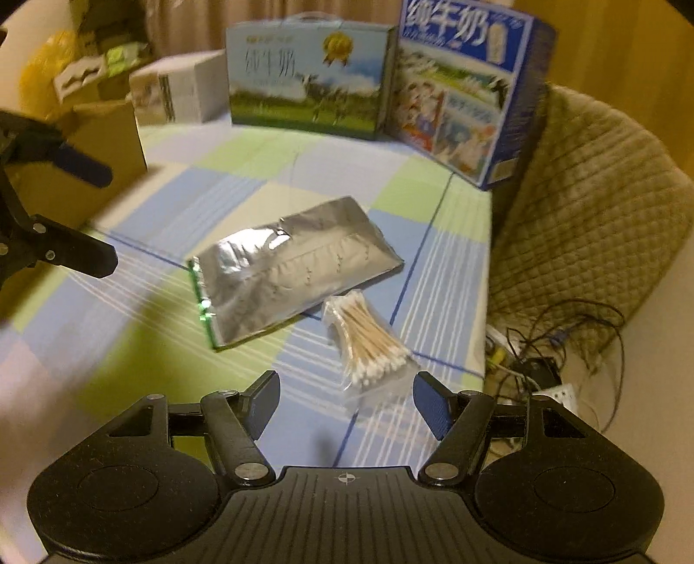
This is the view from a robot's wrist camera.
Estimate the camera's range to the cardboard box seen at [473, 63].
about 32.7cm
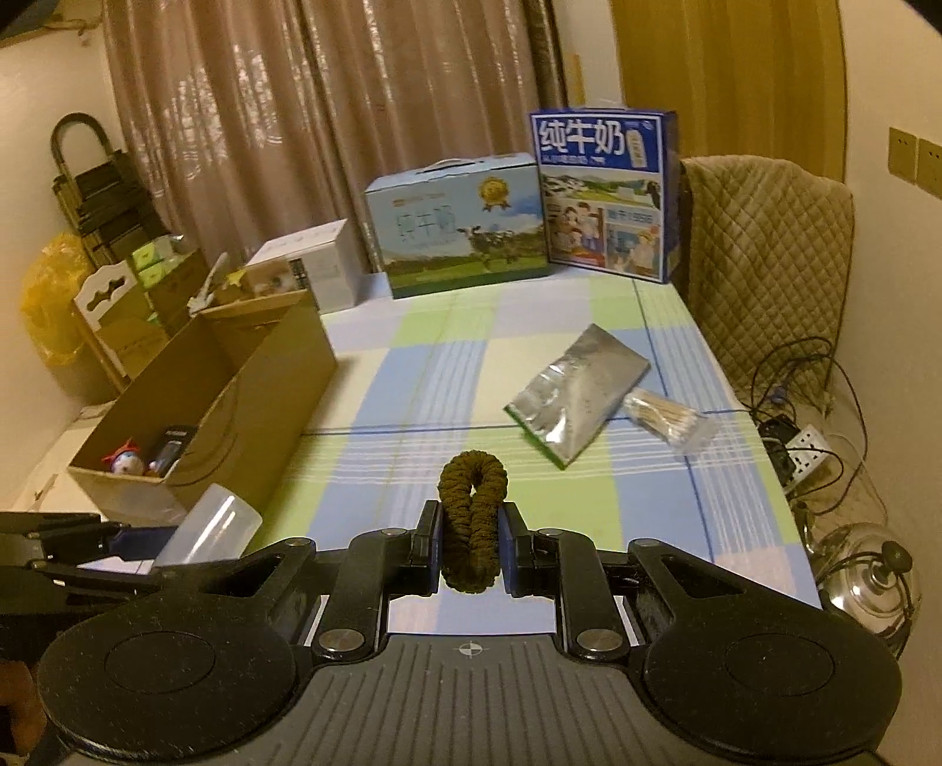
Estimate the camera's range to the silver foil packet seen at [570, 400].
about 42.6cm
